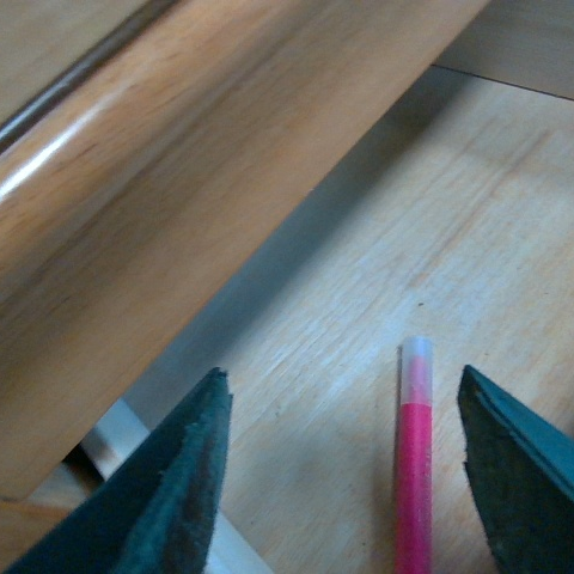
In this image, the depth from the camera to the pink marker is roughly 22.7 cm.
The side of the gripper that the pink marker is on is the right.
